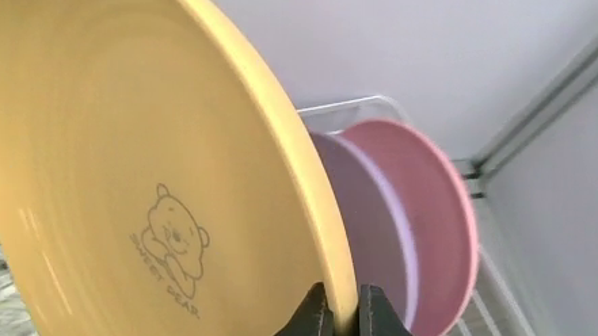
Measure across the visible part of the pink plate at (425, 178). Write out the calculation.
True size: about 16.4 cm
Edge pixels: (388, 121), (459, 317)
Apparent size = sqrt((459 - 388)^2 + (317 - 121)^2) = 208 px
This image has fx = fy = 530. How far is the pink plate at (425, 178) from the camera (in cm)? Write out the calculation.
Depth = focal length * true size / apparent size = 530 * 16.4 / 208 = 41.8 cm
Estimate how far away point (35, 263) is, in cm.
23.4
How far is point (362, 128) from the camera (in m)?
0.435
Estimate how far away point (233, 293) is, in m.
0.183
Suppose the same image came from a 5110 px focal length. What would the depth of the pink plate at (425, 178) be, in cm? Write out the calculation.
Depth = focal length * true size / apparent size = 5110 * 16.4 / 208 = 402.9 cm
